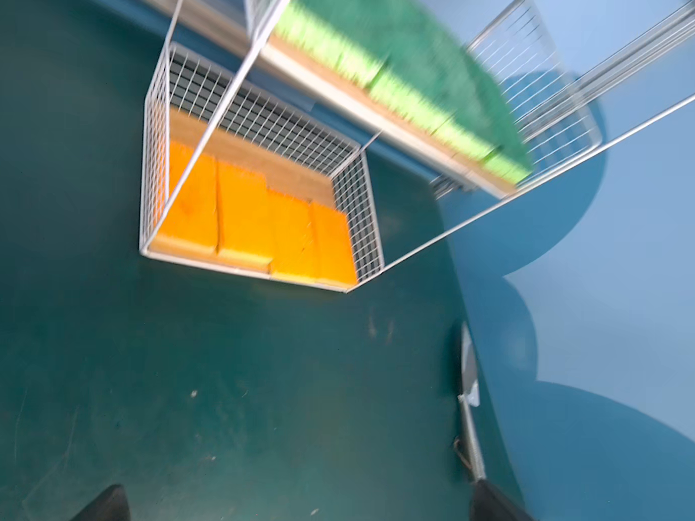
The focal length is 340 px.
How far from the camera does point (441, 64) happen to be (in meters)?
0.291

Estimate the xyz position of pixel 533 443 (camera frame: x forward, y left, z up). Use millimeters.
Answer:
(693, -355, -337)

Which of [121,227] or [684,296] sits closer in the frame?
[121,227]

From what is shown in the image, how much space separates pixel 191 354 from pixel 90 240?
0.464 ft

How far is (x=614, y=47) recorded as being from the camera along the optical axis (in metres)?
0.662

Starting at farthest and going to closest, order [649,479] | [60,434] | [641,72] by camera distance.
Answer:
[641,72] → [649,479] → [60,434]

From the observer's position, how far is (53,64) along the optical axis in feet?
1.091

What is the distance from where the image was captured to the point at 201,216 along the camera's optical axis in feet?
1.162

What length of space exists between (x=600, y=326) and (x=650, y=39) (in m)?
0.439

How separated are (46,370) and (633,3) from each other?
86.6 centimetres

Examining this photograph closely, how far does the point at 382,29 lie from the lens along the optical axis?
0.763 ft

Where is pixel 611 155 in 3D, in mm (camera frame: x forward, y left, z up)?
(705, -466, 173)

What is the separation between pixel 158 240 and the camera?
0.320m

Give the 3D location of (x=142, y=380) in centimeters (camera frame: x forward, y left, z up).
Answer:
(28.5, 19.0, -10.4)

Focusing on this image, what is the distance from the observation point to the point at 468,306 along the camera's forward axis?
0.794 m

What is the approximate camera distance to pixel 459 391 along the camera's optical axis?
633 millimetres

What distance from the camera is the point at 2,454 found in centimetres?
20.3

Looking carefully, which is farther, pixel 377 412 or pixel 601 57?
pixel 601 57

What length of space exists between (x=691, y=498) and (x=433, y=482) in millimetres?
392

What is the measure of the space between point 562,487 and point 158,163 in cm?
82.3

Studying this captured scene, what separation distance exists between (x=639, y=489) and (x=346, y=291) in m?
0.570

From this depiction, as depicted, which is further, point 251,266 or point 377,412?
point 377,412

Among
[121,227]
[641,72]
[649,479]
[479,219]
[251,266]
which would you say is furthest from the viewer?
[479,219]
